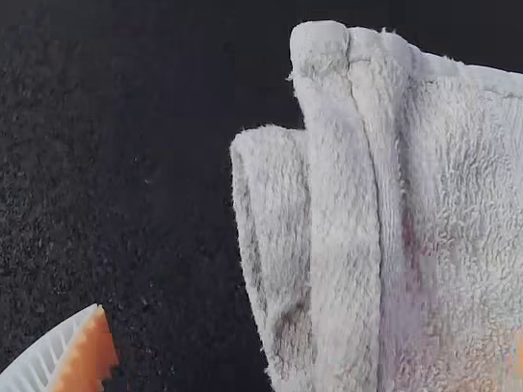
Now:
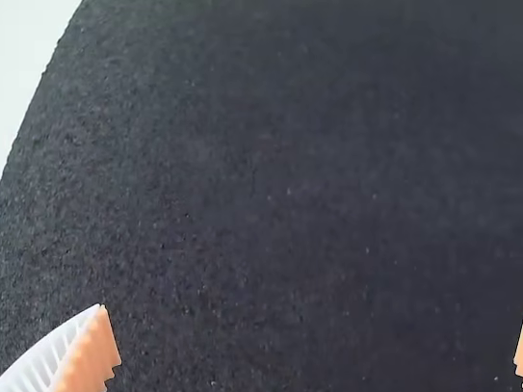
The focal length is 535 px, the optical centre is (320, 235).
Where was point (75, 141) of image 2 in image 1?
out of view
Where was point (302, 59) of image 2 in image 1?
out of view
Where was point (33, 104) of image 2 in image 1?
out of view
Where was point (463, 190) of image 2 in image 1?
out of view
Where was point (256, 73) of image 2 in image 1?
out of view
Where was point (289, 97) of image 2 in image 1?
out of view
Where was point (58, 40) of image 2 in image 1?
out of view
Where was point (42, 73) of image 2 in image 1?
out of view
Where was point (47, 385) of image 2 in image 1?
on the gripper
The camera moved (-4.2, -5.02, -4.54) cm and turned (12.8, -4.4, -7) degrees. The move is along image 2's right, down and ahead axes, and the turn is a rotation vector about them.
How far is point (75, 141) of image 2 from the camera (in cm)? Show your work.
In image 1: out of view, so can't triangulate
Depth by eye ≈ 26.5 cm
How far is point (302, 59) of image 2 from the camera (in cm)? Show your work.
In image 1: out of view, so can't triangulate
Depth by eye ≈ 30.7 cm
